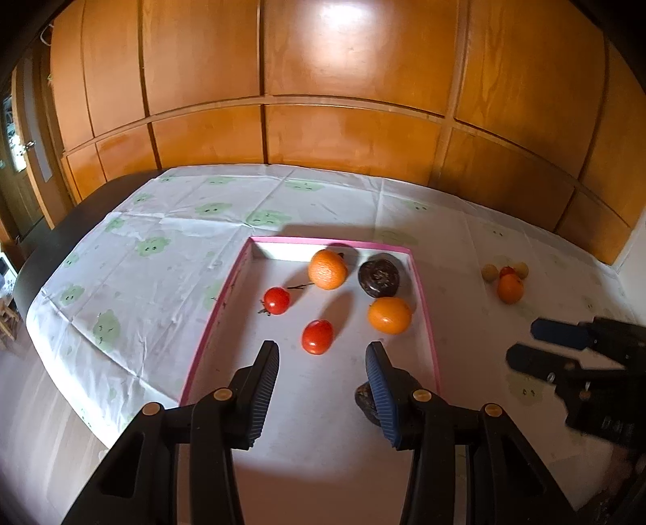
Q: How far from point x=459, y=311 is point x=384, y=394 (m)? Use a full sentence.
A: The segment joining point x=384, y=394 and point x=459, y=311 has a length of 0.213 m.
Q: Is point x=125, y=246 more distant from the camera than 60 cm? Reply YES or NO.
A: NO
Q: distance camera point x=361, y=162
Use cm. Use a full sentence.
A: Point x=361, y=162 is at a depth of 47.9 cm.
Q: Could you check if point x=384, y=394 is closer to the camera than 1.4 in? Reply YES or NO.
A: NO
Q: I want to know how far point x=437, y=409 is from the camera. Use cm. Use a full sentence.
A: In this image, the depth of point x=437, y=409 is roughly 6.7 cm.
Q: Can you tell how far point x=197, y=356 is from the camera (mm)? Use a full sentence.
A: From the viewpoint of this photo, point x=197, y=356 is 172 mm away.
